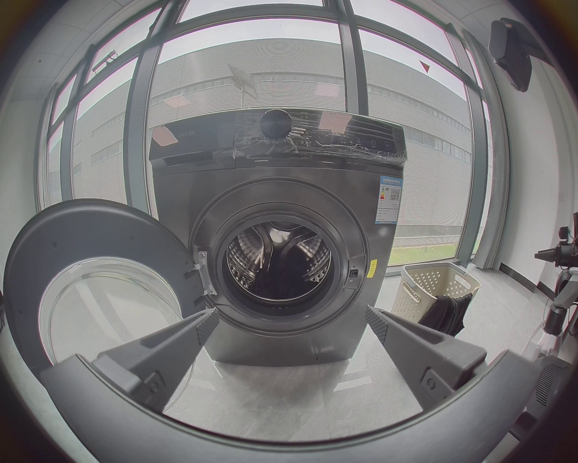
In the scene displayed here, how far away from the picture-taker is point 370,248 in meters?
0.358

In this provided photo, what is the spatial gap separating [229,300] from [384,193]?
1.568 feet

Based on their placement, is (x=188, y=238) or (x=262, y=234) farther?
(x=262, y=234)

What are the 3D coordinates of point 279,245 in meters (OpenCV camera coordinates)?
(-0.037, 0.058, 0.641)

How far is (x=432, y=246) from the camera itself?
1.146 m

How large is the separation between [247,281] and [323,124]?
519mm

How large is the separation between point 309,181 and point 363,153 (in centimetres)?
12.6

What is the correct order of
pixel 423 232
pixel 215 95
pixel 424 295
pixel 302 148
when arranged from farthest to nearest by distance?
pixel 423 232 → pixel 215 95 → pixel 424 295 → pixel 302 148

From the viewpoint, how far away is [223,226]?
13.12 inches

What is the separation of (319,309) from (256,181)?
0.374 metres

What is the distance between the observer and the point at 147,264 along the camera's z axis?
0.220m

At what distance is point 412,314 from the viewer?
18.95 inches

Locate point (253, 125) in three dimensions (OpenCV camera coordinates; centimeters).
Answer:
(-6.8, -20.4, 26.4)

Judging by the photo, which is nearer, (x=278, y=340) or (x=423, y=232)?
(x=278, y=340)

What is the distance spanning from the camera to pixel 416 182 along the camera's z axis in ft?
3.157

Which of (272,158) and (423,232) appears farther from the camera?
(423,232)

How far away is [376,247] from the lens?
14.07 inches

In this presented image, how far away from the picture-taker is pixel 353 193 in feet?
1.030

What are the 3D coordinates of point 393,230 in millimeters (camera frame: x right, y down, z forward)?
(262, -1, 346)

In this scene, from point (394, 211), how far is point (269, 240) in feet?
1.523

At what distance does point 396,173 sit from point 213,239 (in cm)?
44.8

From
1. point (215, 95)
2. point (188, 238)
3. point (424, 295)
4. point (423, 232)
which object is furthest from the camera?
point (423, 232)

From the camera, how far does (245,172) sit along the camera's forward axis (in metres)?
0.293
